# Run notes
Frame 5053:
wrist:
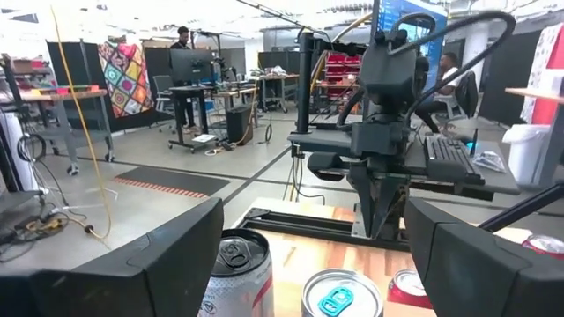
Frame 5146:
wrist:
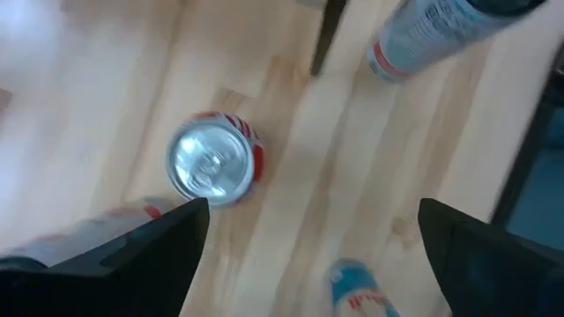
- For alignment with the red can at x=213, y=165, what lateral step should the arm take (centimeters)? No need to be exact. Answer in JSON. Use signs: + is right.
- {"right_cm": -5}
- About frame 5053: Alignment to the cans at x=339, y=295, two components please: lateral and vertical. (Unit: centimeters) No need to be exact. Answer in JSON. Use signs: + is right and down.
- {"right_cm": 3, "down_cm": 9}
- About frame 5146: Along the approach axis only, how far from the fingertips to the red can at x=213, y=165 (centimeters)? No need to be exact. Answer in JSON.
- {"answer_cm": 6}
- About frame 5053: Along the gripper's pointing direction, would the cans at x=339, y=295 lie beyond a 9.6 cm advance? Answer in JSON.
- {"answer": false}
